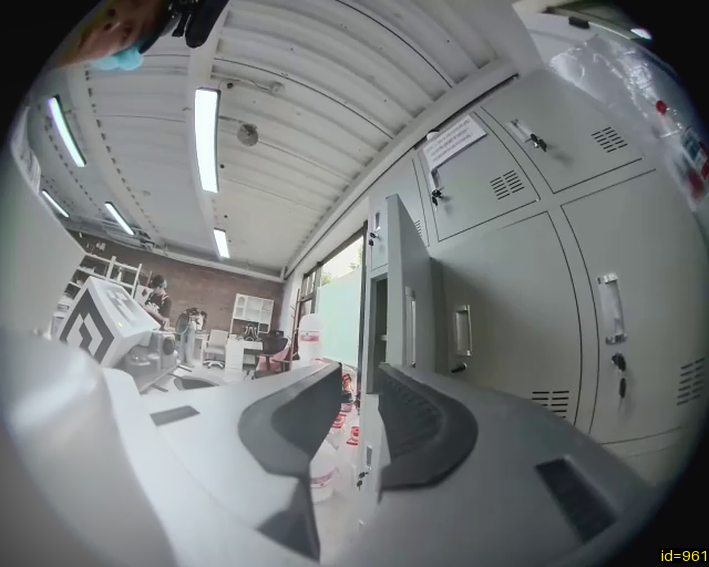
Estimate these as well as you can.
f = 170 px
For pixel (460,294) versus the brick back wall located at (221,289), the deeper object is the brick back wall located at (221,289).
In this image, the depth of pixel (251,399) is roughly 0.048 m.
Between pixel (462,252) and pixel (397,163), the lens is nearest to pixel (462,252).
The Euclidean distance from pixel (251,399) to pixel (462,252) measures 0.430 m.
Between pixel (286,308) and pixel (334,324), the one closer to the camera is pixel (334,324).
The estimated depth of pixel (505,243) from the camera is 0.267 m.
